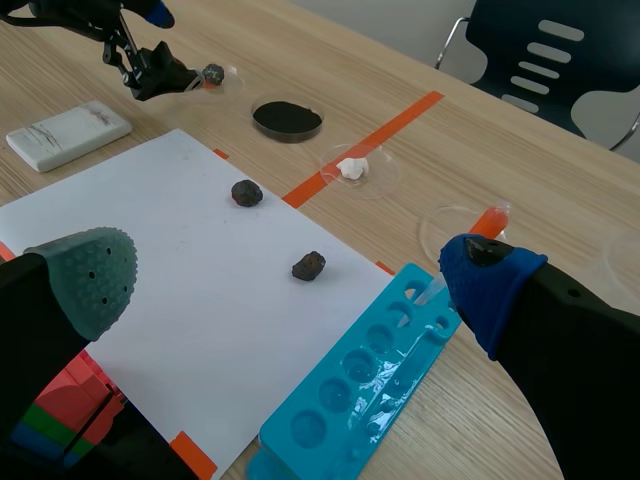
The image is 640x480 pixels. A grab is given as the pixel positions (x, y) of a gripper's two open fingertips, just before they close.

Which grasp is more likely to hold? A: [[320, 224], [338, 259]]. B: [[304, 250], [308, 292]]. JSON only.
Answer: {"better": "B", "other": "misses"}

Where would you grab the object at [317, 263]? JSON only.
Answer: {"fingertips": [[300, 254], [318, 289]]}

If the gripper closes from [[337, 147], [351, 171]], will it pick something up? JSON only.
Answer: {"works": false, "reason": "finger_hits_object"}

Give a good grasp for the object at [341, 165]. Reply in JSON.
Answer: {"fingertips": [[341, 157], [366, 188]]}

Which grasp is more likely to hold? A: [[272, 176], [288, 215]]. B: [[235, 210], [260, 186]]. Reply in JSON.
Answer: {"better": "B", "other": "misses"}

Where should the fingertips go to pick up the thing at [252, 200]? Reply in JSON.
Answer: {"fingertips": [[234, 219], [259, 177]]}

